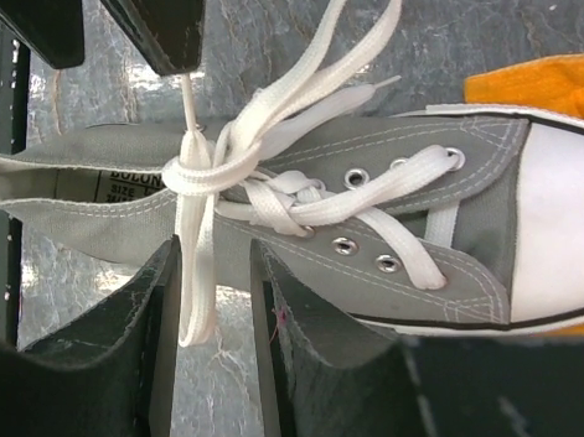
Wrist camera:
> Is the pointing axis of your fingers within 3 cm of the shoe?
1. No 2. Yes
1.
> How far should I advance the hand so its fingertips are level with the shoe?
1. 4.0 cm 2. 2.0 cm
2.
